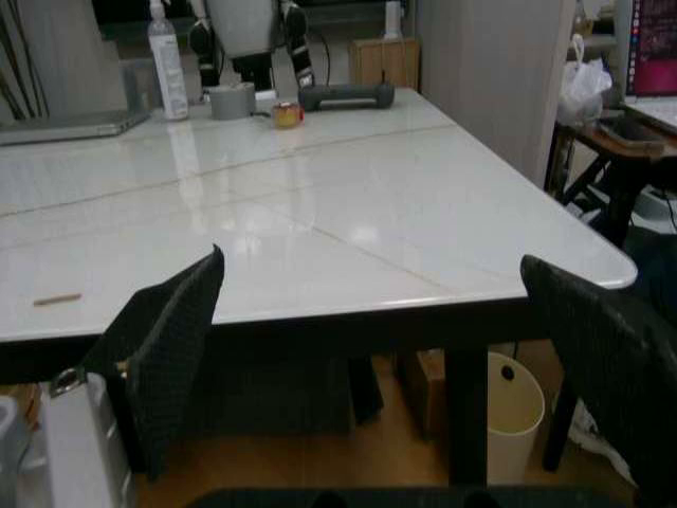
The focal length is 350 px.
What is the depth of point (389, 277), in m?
0.288
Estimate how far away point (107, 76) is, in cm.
245.7
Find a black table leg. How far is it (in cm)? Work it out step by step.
Position in the image: (463, 365)
Opposite edges: (449, 416), (486, 416)
Size in the image = 486 - 449 = 37 px
Real size ≈ 4.2 cm
Depth = focal length × real size / size in the image = 350 × 4.2 / 37 = 39.7 cm
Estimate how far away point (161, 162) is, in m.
0.579
